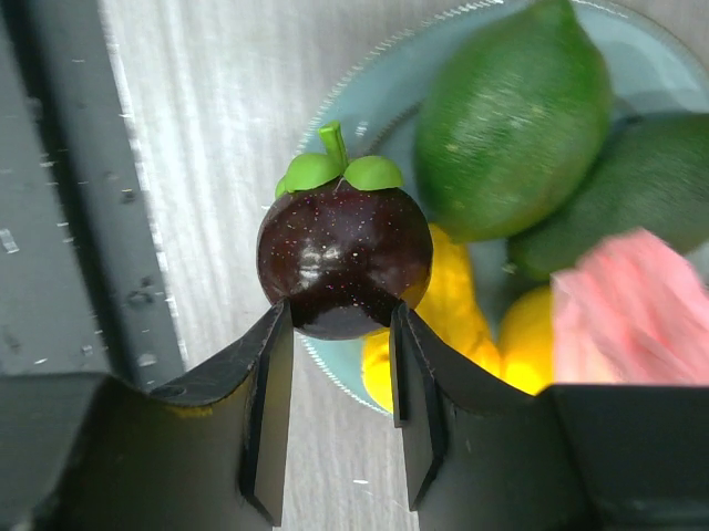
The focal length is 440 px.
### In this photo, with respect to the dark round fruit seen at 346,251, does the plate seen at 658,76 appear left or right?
Right.

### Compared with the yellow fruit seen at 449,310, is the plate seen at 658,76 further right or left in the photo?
Right.

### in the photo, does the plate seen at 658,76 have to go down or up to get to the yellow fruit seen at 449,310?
Down.

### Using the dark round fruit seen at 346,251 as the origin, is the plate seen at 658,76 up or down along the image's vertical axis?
Up.

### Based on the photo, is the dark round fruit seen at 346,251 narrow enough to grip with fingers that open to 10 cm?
Yes.

